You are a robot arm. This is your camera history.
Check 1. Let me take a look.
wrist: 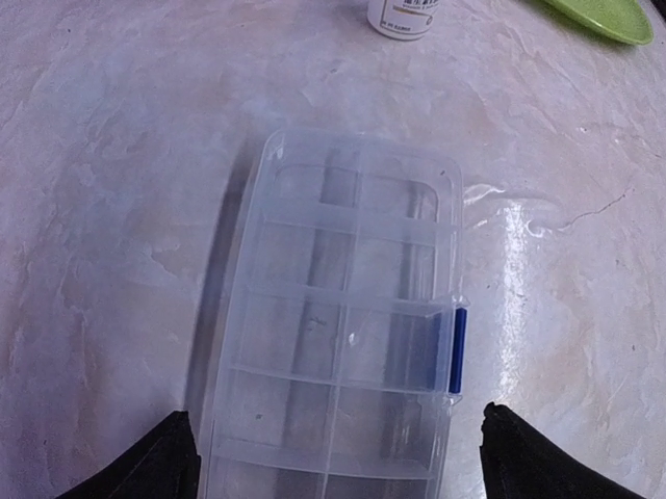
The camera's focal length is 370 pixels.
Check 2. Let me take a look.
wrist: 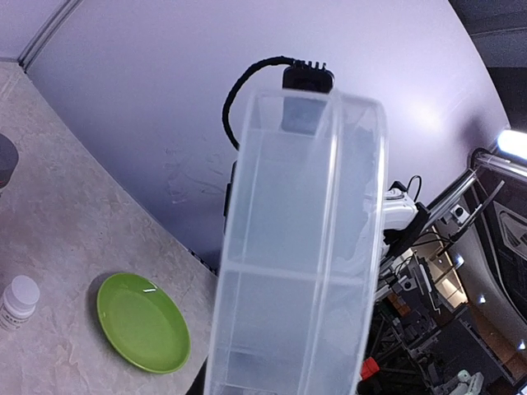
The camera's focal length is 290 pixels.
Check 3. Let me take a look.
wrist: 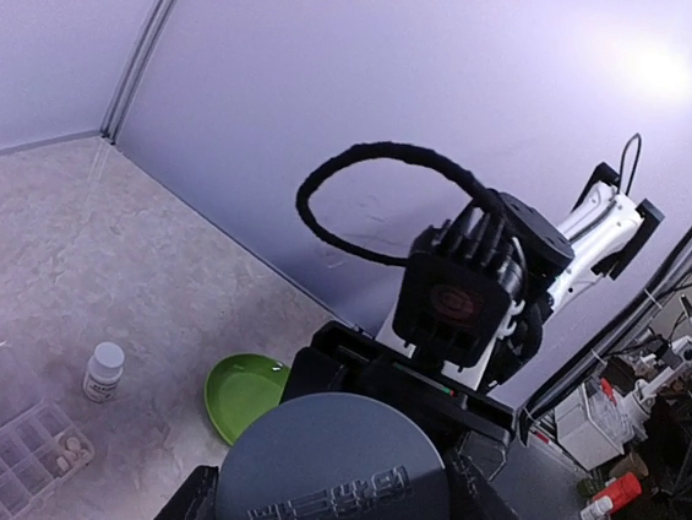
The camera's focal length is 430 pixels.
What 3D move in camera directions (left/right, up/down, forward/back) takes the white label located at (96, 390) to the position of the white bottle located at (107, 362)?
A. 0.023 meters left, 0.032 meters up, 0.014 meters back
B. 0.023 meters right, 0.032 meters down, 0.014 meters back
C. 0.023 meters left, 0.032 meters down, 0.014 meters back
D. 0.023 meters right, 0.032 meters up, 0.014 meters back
D. 0.023 meters right, 0.032 meters up, 0.014 meters back
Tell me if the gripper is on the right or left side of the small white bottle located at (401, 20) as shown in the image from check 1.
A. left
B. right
A. left
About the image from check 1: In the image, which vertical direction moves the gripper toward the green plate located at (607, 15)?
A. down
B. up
B. up
